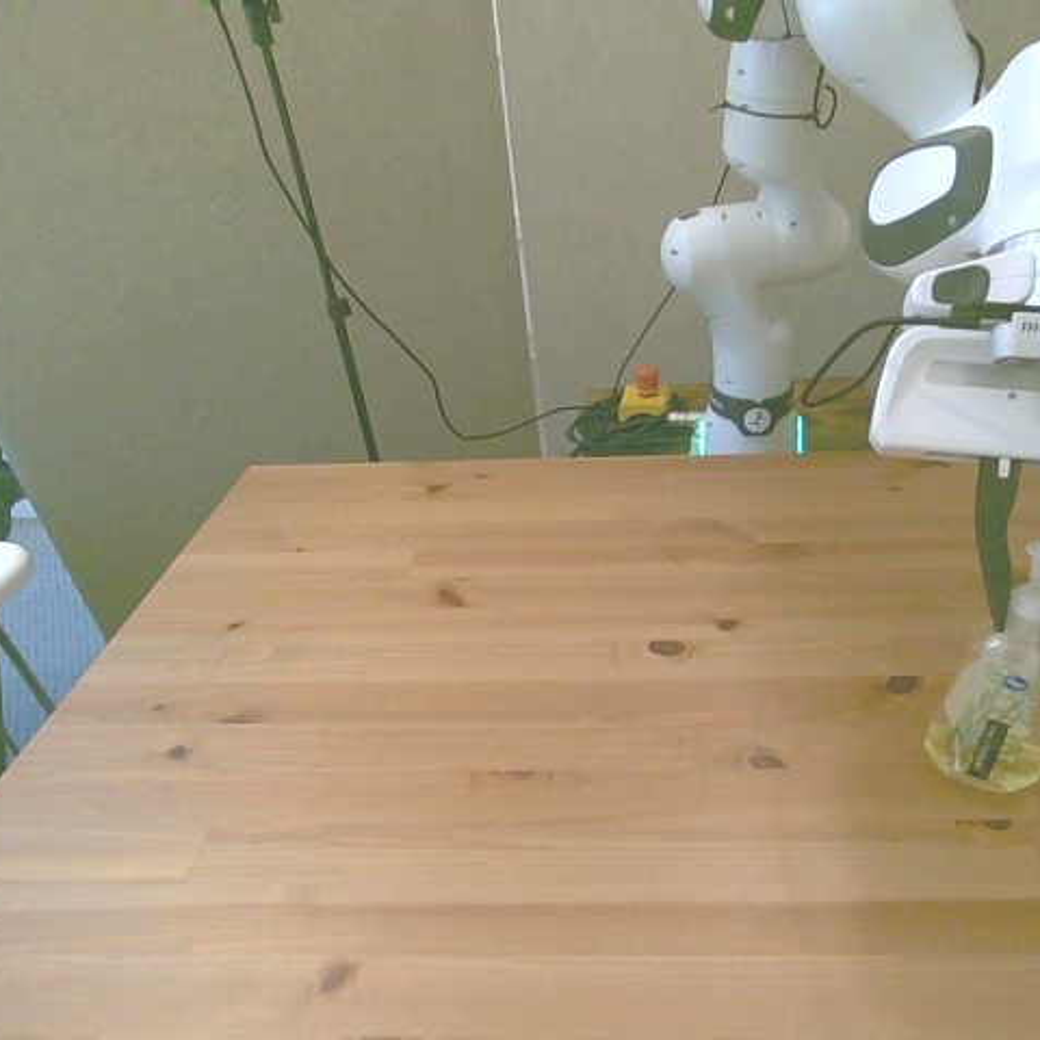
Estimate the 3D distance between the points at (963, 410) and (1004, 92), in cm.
19.8
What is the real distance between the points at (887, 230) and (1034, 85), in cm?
11.0
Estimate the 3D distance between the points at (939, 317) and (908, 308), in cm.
1.8
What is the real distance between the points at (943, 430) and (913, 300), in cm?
7.8
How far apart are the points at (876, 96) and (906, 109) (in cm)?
2.7
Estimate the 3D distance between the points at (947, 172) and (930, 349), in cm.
11.3
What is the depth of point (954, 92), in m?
0.659
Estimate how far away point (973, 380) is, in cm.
49.9
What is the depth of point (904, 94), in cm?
67.4
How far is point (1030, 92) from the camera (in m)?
0.494
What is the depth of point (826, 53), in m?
0.671
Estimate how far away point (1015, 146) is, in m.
0.495
